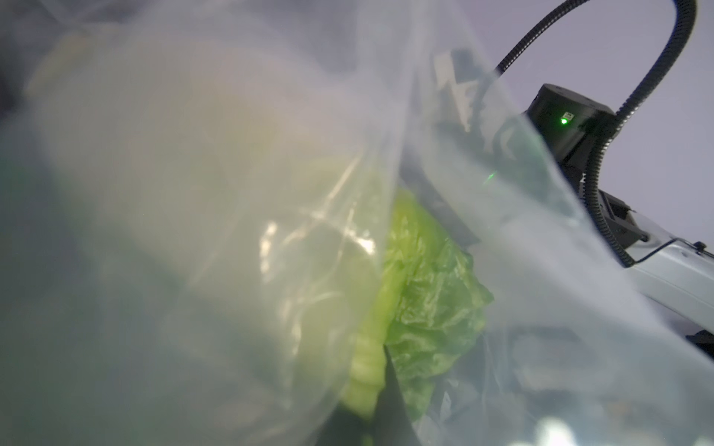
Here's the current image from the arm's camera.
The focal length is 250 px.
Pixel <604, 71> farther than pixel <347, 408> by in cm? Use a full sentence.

The depth offset of pixel <604, 71> relative to pixel <347, 408> is 39.8 cm.

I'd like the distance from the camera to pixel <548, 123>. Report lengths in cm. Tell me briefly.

The z-distance from the camera to pixel <548, 123> is 20.4 cm.

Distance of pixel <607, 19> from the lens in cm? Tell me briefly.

Along the camera's viewing axis, pixel <607, 19> is 43.7 cm out.

